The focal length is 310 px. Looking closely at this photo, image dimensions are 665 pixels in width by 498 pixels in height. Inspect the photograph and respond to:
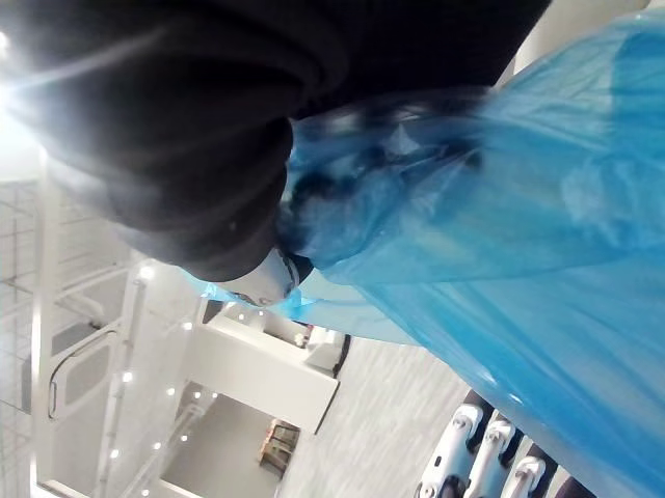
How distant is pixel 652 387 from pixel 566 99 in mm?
84

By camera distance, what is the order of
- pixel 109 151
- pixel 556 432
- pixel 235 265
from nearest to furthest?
pixel 109 151, pixel 235 265, pixel 556 432

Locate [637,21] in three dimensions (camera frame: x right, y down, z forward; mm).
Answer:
(95, -72, 91)

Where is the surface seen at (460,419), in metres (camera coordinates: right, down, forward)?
(0.086, 0.102, 0.197)

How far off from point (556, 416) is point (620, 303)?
38 mm

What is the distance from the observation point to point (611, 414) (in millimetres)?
86

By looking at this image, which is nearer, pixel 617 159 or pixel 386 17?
pixel 386 17

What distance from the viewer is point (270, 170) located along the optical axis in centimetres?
5.8

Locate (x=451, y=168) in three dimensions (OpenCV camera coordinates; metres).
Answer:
(0.037, -0.026, 0.090)

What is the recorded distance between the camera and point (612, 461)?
87 millimetres

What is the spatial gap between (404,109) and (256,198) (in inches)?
2.09

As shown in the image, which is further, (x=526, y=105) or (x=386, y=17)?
(x=526, y=105)

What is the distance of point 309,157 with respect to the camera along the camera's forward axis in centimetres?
9.4

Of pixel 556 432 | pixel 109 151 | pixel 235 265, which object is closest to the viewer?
pixel 109 151

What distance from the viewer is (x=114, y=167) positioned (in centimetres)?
4.7

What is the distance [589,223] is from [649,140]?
28mm

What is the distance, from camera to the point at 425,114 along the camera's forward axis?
8.8 centimetres

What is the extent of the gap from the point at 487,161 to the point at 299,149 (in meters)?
0.054

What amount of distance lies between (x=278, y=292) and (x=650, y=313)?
0.104 metres

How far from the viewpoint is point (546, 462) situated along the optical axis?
0.610ft

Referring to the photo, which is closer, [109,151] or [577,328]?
[109,151]

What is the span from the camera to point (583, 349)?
0.088 metres

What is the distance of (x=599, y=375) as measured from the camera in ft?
0.284
